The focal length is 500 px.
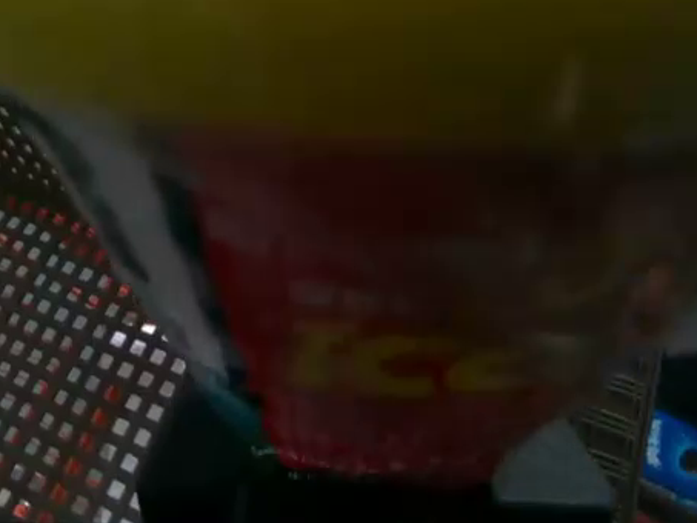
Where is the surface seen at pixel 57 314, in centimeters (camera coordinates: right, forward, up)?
(-14.3, 23.3, -2.6)

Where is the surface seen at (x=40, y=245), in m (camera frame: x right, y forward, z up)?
(-0.161, 0.248, 0.009)

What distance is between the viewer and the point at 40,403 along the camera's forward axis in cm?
21.7

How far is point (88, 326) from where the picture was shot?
231 mm

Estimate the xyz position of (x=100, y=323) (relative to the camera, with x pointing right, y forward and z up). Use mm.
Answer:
(-120, 231, -30)

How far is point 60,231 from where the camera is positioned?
0.827ft

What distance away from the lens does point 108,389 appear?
0.219 m

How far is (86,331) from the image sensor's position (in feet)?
0.753

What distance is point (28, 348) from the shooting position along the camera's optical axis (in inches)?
8.93

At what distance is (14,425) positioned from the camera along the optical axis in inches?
8.40

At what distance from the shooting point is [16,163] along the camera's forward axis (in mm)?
250

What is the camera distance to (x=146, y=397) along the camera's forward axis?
8.58 inches

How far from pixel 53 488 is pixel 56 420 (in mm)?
29
